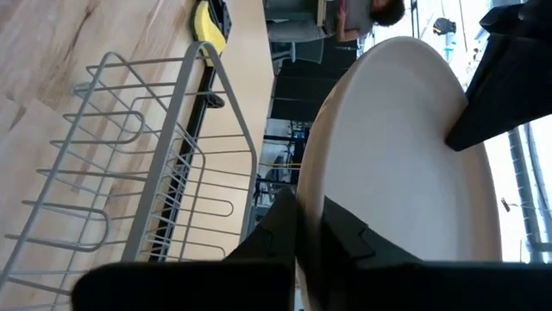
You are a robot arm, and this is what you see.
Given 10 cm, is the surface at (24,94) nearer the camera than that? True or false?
false

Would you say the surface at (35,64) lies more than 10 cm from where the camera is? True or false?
true

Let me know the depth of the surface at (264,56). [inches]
48.9 in

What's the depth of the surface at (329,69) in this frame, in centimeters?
473.2 cm

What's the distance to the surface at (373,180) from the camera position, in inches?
5.9 in

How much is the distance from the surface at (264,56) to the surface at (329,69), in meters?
3.752 m

